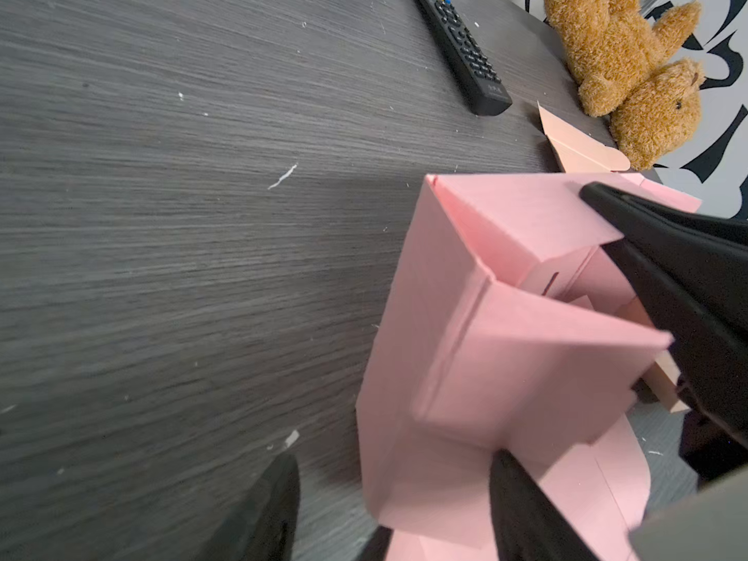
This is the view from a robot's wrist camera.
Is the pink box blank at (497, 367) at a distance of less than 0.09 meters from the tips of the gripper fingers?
Yes

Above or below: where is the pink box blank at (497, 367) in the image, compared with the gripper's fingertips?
Above

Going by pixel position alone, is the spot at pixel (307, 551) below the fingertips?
Yes

